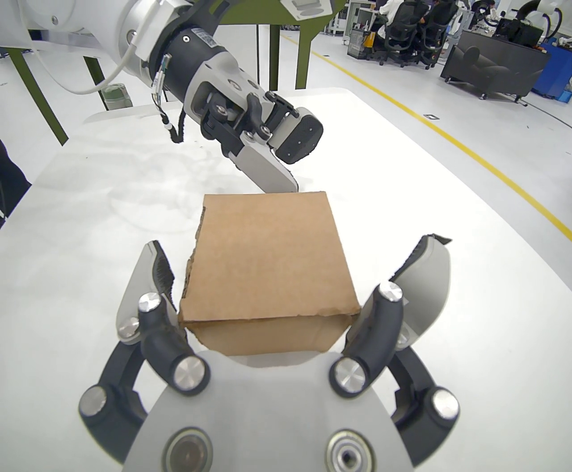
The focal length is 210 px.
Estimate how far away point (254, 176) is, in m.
0.149
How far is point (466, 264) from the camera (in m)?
0.190
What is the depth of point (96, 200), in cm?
26.3
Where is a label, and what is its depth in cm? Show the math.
Pixel: (199, 31)
Edge pixels: (194, 27), (216, 46)
Span in the image = sqrt((216 - 194)^2 + (46 - 27)^2) = 29 px
Actual span: about 2.2 cm
Depth = focal length * actual span / span in the image = 210 * 2.2 / 29 = 15.9 cm
